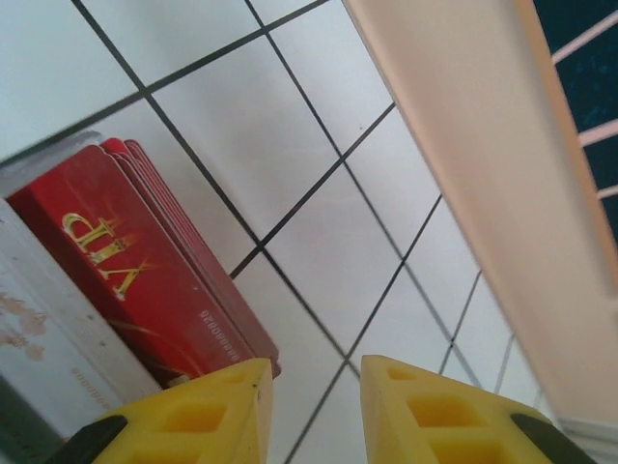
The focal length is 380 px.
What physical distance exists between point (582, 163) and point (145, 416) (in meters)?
0.377

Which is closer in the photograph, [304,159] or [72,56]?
[72,56]

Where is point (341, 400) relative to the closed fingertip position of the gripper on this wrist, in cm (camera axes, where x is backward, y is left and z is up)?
(-15.4, -1.9, -7.3)

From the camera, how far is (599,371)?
44.7 centimetres

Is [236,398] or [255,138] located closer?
[236,398]

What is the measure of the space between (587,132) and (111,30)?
344mm

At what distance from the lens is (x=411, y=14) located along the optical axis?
12.38 inches

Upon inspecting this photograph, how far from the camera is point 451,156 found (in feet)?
1.208

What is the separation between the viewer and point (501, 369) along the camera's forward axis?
1.345ft

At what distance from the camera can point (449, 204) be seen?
0.379 m

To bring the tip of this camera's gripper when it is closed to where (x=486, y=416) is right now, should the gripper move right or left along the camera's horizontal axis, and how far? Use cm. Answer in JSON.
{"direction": "right", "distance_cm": 2.7}

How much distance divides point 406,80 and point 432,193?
0.345ft

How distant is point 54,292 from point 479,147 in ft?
1.166

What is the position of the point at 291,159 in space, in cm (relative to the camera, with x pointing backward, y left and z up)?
(-24.6, 1.1, 5.0)

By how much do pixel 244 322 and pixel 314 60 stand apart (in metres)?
0.217

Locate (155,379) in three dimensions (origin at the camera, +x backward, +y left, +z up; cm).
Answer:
(-12.1, 4.9, -4.6)

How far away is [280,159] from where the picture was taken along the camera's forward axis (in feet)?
0.786

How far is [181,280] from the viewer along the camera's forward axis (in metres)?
0.114

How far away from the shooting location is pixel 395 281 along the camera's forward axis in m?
0.303

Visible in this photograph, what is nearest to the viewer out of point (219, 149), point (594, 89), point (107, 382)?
point (107, 382)

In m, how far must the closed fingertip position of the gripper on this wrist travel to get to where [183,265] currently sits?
0.051

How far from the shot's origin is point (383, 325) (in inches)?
11.27

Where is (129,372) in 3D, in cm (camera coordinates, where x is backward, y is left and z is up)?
(-10.7, 5.1, -3.9)

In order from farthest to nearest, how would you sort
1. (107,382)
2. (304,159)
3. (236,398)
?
(304,159) → (107,382) → (236,398)

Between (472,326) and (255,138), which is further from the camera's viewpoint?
(472,326)

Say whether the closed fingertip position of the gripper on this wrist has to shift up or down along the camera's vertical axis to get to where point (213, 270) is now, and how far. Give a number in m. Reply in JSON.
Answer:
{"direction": "up", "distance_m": 0.024}

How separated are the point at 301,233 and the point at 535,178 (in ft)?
0.791
